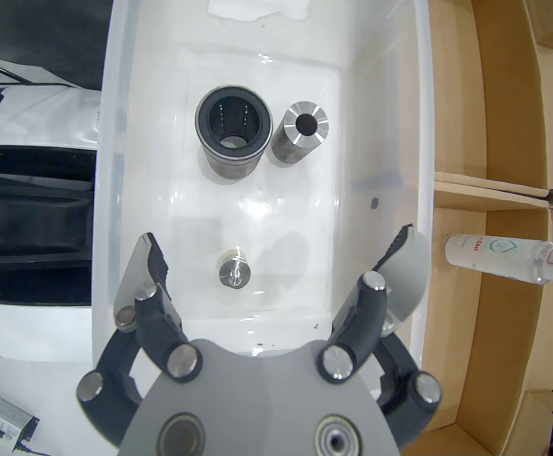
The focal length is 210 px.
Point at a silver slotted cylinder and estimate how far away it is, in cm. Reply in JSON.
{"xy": [300, 134], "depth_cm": 16.3}
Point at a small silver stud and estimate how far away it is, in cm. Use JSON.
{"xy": [234, 273], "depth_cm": 16.2}
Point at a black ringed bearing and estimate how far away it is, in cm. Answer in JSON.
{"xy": [233, 129], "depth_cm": 18.7}
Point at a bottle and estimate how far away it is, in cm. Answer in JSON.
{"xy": [492, 257], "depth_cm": 18.9}
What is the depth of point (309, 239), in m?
0.22
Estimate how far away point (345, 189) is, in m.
0.22
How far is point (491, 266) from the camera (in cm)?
19.1
